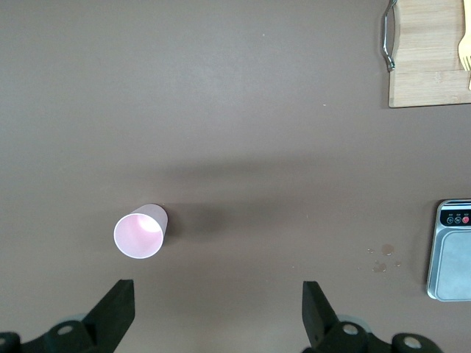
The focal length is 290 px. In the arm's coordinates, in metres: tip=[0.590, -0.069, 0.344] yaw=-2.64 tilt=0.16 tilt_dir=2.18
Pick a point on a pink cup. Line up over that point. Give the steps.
Pink cup: pixel (140, 232)
Going straight down, the gripper lands at: (228, 165)
Offset right in the picture: about -0.156 m
Offset up in the picture: about -0.108 m
Picture right, in the arm's axes = (cos(yaw), sin(yaw)) = (cos(-2.64), sin(-2.64)) = (-0.877, -0.481)
Picture up, in the arm's axes = (-sin(yaw), cos(yaw)) = (0.481, -0.877)
Move = offset right * picture right + offset up * picture up = -0.156 * (-0.877, -0.481) + (-0.108) * (0.481, -0.877) = (0.085, 0.170) m
Goal = tip + move = (0.590, -0.069) + (0.085, 0.170) = (0.675, 0.101) m
Distance to move = sqrt(0.085^2 + 0.170^2) = 0.190 m
Already lined up (within 0.02 m)? 0.190 >= 0.02, so no
